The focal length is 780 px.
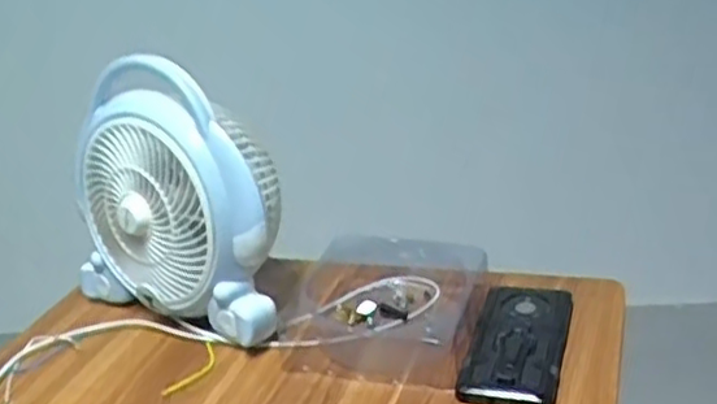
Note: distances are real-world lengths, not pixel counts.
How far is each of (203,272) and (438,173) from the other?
271mm

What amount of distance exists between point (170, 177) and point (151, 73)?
0.352 ft

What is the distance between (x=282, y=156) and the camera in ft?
3.905

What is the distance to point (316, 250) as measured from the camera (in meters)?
1.251

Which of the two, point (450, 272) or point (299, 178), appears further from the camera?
point (299, 178)

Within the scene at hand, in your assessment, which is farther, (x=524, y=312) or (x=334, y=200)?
(x=334, y=200)

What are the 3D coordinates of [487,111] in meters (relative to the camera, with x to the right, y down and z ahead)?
(0.109, -0.076, 0.656)

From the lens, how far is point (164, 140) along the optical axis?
75.6 centimetres

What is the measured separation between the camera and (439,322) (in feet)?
2.513

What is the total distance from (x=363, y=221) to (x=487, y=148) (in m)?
0.412

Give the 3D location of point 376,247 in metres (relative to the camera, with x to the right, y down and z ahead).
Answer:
(0.020, 0.051, 0.875)

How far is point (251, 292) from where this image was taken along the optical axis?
74.7 cm

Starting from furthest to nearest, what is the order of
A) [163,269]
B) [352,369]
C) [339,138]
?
[339,138], [163,269], [352,369]

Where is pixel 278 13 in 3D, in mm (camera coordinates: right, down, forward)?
(-121, -285, 1193)

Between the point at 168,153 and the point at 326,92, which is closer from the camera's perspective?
the point at 168,153

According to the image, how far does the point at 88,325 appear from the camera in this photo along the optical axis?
840 mm

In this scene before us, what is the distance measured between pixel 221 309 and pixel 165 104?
209mm

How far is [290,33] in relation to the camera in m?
1.189

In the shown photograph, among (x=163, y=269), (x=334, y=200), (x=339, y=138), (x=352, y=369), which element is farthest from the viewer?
(x=334, y=200)

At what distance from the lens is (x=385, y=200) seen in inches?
40.54

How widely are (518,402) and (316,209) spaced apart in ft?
1.976

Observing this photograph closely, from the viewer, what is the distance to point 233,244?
74.7 cm

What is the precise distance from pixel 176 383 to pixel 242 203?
17.5cm
